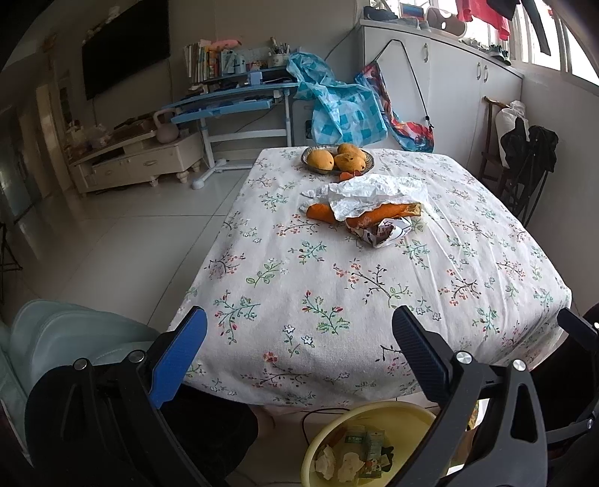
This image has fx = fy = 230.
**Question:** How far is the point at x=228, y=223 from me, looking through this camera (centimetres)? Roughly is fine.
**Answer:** 32 centimeters

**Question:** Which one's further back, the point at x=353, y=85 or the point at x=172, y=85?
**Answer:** the point at x=172, y=85

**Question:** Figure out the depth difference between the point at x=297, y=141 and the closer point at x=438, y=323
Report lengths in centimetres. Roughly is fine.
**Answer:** 119 centimeters

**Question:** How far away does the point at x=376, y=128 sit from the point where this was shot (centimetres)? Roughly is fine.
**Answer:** 106 centimeters

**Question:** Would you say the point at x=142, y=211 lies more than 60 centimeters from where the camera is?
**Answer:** yes

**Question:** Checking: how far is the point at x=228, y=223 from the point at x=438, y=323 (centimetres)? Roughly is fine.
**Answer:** 29 centimeters

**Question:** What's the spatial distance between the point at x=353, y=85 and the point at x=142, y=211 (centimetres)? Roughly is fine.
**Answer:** 148 centimeters

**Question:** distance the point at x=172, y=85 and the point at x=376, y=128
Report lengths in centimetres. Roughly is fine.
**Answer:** 155 centimeters

